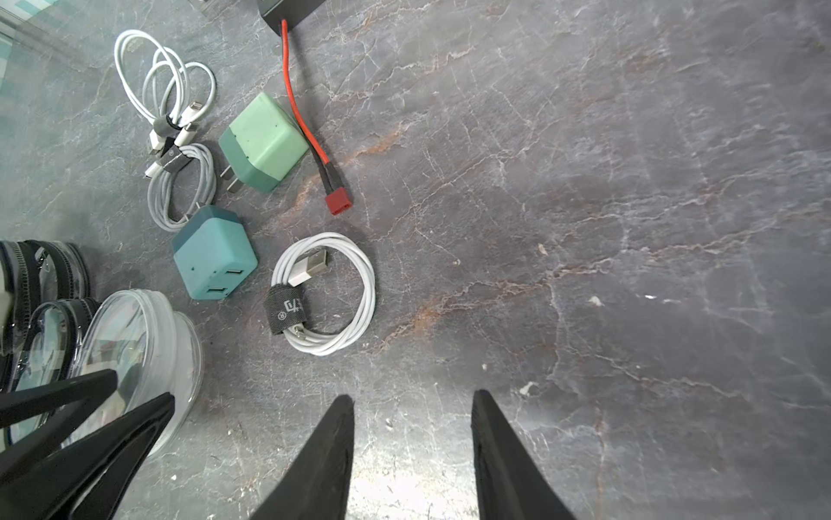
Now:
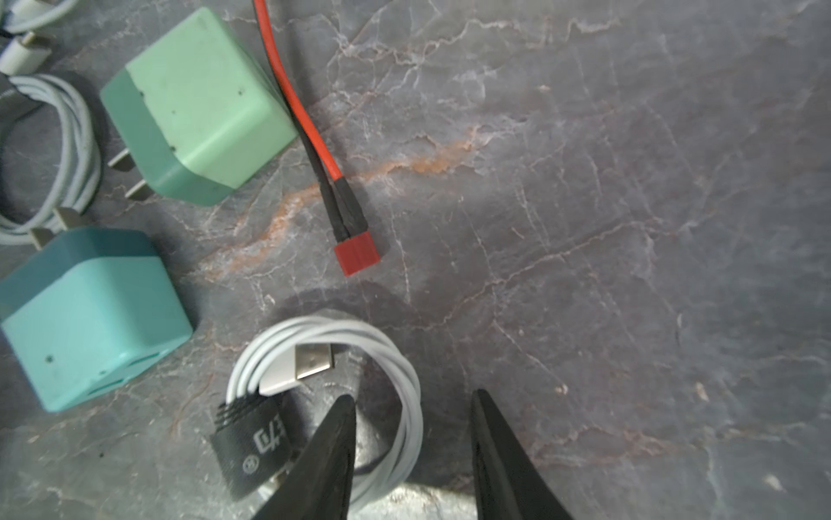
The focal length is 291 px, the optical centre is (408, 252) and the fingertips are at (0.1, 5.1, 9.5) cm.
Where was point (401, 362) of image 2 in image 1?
[360, 254]
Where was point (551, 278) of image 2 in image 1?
[446, 197]
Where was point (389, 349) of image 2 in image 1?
[353, 247]
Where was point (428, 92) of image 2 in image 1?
[375, 109]
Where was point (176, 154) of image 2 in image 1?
[249, 159]
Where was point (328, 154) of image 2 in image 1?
[323, 151]
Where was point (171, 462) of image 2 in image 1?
[246, 341]
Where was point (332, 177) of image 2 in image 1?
[324, 162]
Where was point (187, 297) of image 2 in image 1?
[255, 245]
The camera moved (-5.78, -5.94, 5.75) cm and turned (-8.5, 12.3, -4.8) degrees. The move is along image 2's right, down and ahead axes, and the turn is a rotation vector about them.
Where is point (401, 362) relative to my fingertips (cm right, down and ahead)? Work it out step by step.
Match in image 1: (360, 254)
Lens distortion: small
With the camera's turn undone = (360, 254) rotated by (8.5, -12.3, 4.8) degrees = (293, 202)
Parallax in y = 202 - 362 = -160 px
Pixels from centre = 202 - 252 = -50 px
Depth = (focal length · move down - pixels from centre · move ahead) / parallax = (291 · (-5.94) - (-50) · 5.75) / (-160) = (-1728.54 - (-287.5)) / (-160) = -1441.04 / (-160) = 9.0 cm
Right of the camera ≈ -0.2 cm
Down from the camera ≈ 3.2 cm
Offset = (right, down, depth) - fingertips = (-0.2, 3.2, 9.0) - (0.1, 5.1, 9.5) = (-0.3, -1.9, -0.5) cm
Is that point where the fingertips would close? no
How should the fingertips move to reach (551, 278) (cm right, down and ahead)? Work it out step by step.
Match in image 1: (446, 197)
Lens distortion: small
With the camera's turn undone = (446, 197) rotated by (8.5, -12.3, 4.8) degrees = (390, 152)
Parallax in x = 390 - 551 = -161 px
Pixels from centre = 390 - 408 = -18 px
Depth = (focal length · move right - pixels from centre · move ahead) / parallax = (291 · (-5.78) - (-18) · 5.75) / (-161) = (-1681.98 - (-103.5)) / (-161) = -1578.48 / (-161) = 9.8 cm
Right of the camera = (x - centre x) · depth / focal length = (551 - 408) · 9.8 / 291 = 4.8 cm
Down from the camera = (y - centre y) · depth / focal length = (278 - 252) · 9.8 / 291 = 0.9 cm
Offset = (right, down, depth) - fingertips = (4.8, 0.9, 9.8) - (0.1, 5.1, 9.5) = (4.7, -4.2, 0.3) cm
Is that point where the fingertips would close? no
